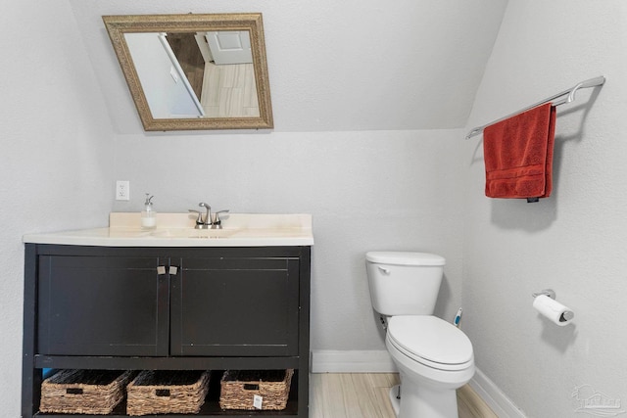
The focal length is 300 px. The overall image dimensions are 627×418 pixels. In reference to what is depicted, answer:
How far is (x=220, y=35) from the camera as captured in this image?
1502 millimetres

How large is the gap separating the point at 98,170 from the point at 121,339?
94cm

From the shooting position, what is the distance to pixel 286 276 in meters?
1.25

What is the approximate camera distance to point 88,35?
59.5 inches

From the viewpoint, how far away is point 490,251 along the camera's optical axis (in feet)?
4.96

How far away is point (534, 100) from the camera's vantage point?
48.3 inches

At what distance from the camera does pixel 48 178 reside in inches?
52.7

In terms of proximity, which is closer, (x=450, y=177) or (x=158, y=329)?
(x=158, y=329)

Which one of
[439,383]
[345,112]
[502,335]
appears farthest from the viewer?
[345,112]

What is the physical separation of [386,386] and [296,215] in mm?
1049

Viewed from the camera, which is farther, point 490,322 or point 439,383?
point 490,322

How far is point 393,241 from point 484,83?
3.18 ft

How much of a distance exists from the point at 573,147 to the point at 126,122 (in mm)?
2107

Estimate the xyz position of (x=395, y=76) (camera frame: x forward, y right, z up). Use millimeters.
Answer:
(1596, 431, 698)

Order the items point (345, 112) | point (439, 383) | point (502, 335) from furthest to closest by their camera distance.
point (345, 112)
point (502, 335)
point (439, 383)

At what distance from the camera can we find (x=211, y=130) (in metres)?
1.74

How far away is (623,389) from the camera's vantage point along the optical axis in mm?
853

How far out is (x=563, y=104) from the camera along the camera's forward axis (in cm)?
108

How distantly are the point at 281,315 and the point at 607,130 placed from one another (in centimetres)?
128

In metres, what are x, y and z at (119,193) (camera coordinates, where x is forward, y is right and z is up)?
(1.76, -1.13, 0.09)

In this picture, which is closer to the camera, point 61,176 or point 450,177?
point 61,176

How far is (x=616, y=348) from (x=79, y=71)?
2396 millimetres

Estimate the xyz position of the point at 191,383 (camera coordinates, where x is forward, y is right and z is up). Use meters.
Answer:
(1.32, -0.53, -0.76)
